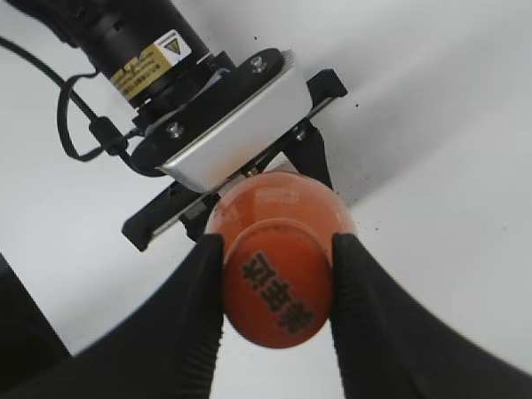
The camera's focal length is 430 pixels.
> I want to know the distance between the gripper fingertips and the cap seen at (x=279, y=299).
1.7 centimetres.
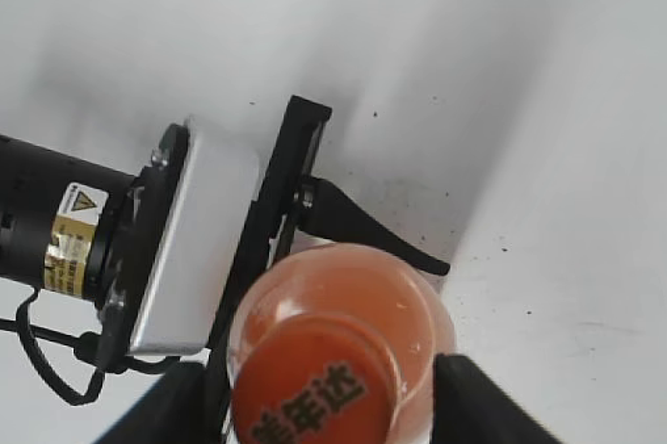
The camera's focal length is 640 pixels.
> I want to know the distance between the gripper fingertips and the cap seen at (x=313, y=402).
1.3 centimetres.
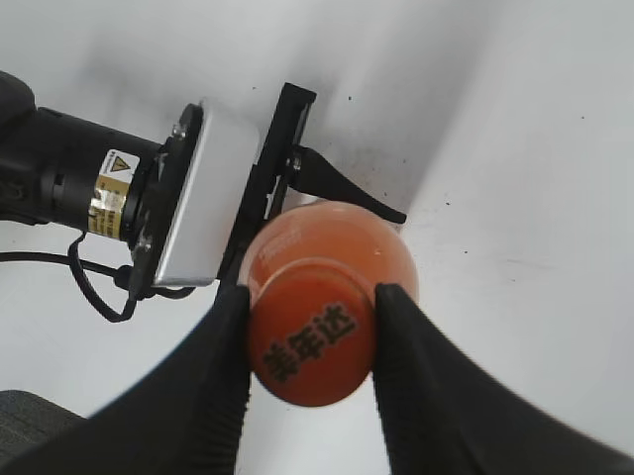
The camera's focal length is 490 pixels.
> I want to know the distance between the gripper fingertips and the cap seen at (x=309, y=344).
1.5 centimetres.
